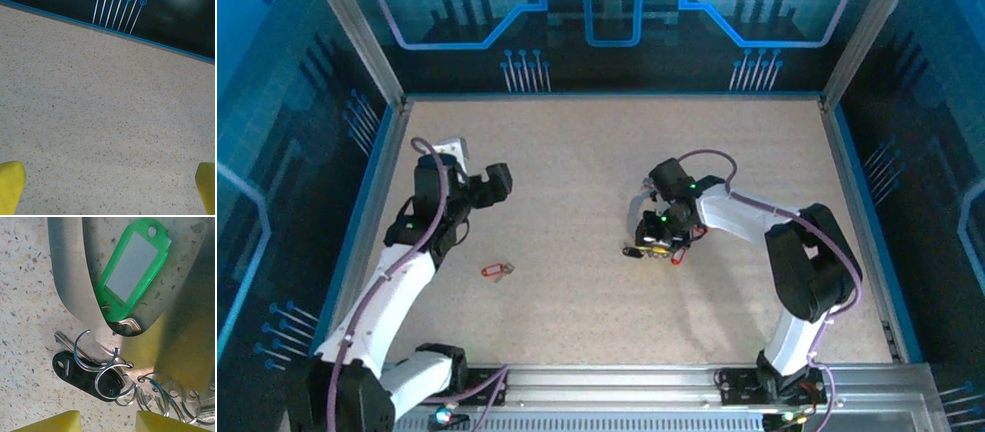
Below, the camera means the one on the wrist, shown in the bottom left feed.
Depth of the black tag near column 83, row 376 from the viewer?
127mm.
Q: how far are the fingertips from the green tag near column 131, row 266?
70mm.
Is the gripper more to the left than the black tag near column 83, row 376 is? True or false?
False.
